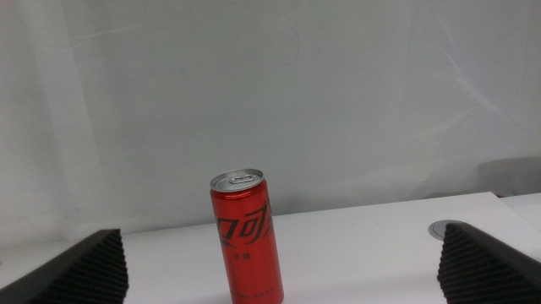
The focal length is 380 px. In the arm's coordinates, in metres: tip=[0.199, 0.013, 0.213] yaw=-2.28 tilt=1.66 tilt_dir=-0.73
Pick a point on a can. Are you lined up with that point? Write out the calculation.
Can: at (247, 241)
Where the gripper would land if lowered vertically: below the image
Error right in the image ≈ -0.040 m
Error up in the image ≈ 0.220 m
Image right, in the arm's axes = (cos(yaw), sin(yaw)) = (cos(-2.28), sin(-2.28)) = (-0.651, -0.759)
Image up, in the arm's axes = (-sin(yaw), cos(yaw)) = (0.759, -0.651)
Move = error right × image right + error up × image up = -0.040 × (-0.651, -0.759) + 0.220 × (0.759, -0.651) = (0.193, -0.113) m
Target = tip + move = (0.199, 0.013) + (0.193, -0.113) = (0.392, -0.100) m
Length of the move = √(0.193² + (-0.113)²) = 0.224 m
Lined up (within 0.02 m)? 0.224 ≥ 0.02, so no
